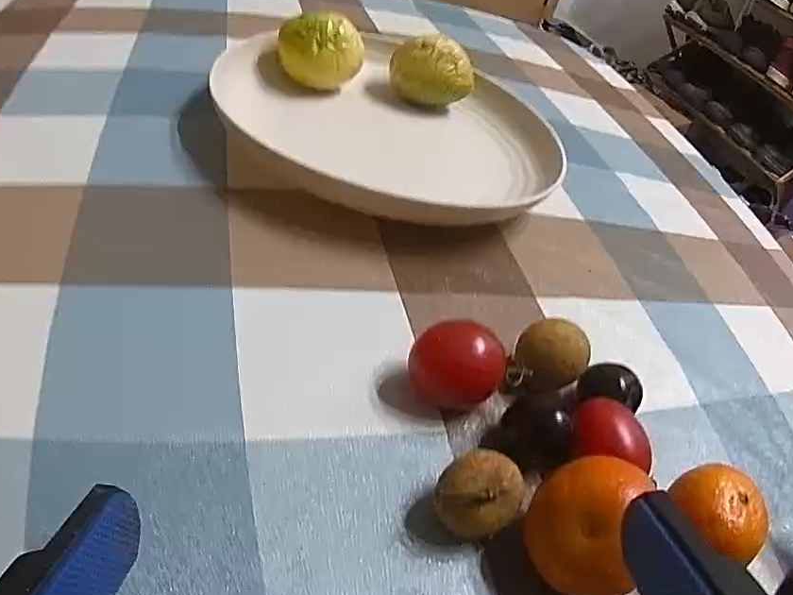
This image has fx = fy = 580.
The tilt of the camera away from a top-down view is 48 deg.
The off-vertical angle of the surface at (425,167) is 89 deg.
